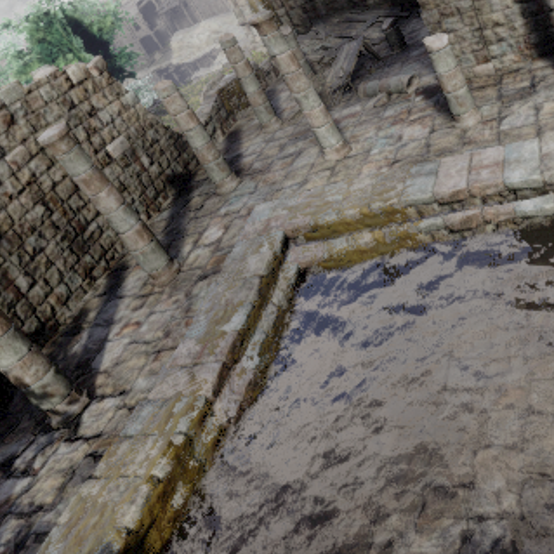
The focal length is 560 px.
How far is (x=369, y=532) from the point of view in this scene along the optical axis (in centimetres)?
679

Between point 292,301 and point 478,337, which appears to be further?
point 292,301

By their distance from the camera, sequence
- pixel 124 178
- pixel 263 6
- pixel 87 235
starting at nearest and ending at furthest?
pixel 87 235
pixel 124 178
pixel 263 6

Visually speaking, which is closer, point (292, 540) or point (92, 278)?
point (292, 540)

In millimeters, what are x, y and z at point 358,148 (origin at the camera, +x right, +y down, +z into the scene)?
(2086, -3289, 13761)

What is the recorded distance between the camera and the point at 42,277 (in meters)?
14.2

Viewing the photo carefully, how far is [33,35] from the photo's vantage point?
1263 inches

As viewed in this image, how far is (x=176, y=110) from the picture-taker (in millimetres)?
14460

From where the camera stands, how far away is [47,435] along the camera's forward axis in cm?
1143

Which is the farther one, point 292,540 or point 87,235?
point 87,235

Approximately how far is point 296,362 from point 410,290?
2.23 metres

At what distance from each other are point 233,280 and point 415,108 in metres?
6.76

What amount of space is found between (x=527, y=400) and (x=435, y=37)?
7956 mm

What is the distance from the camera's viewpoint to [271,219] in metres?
12.5

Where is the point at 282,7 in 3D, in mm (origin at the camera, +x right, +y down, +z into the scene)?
(172, -12124, 23791)

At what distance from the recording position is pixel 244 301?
35.4ft

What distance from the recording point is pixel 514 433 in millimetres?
6534

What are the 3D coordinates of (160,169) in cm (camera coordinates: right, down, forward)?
(-339, -336, 1747)

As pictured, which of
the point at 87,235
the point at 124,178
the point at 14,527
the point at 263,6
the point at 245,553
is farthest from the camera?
the point at 263,6

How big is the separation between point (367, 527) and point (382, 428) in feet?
4.08

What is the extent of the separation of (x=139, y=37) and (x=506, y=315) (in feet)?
275

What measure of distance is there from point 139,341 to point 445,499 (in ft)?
24.3

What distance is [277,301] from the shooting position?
11171 millimetres
